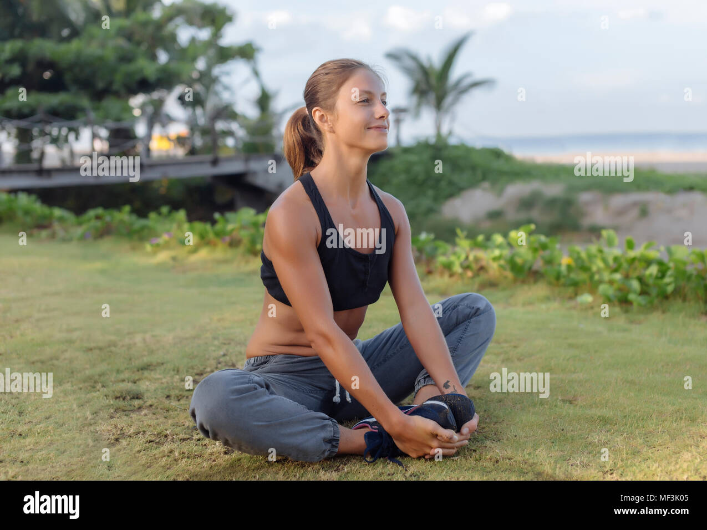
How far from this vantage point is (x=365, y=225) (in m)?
2.20

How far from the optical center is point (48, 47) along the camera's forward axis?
1438cm

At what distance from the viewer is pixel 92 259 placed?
6627 millimetres

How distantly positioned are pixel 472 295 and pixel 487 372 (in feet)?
2.46

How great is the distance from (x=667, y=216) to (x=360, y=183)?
10.8 metres

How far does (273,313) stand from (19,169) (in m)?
10.0

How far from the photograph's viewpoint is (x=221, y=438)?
1926 millimetres

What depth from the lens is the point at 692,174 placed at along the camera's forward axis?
610 inches

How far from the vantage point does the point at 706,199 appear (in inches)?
452

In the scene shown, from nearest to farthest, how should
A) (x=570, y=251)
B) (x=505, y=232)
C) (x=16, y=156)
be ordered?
(x=570, y=251), (x=505, y=232), (x=16, y=156)

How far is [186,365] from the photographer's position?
3.14m

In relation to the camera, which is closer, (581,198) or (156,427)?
(156,427)

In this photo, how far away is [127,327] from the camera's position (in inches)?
154

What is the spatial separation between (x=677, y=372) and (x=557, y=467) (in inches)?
49.4

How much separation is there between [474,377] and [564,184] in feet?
37.7

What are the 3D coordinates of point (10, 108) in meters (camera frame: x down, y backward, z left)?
(-3.40, -14.33, 7.47)

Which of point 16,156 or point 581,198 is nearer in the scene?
point 581,198

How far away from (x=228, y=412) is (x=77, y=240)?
6746 millimetres

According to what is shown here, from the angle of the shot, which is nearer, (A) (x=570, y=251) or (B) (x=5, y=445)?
(B) (x=5, y=445)

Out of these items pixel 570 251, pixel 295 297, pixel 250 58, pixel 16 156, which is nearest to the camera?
pixel 295 297

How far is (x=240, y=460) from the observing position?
208 centimetres

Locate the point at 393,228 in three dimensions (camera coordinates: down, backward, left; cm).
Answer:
(-13, -226, -14)

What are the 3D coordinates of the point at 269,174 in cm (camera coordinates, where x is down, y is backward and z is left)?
(-215, -1559, 199)
